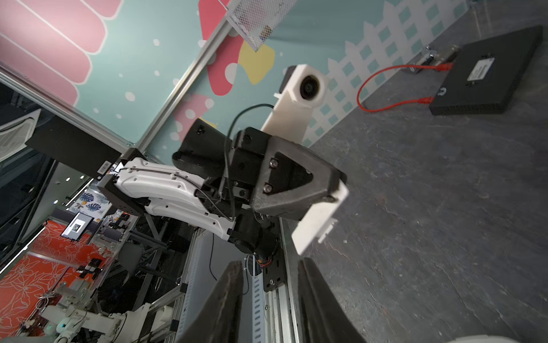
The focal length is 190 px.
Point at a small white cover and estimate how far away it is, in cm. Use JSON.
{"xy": [320, 219], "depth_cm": 12.5}
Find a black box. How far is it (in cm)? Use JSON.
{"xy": [489, 73], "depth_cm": 34.0}
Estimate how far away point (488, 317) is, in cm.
22.4
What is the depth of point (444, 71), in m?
0.434
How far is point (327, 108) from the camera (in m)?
0.648
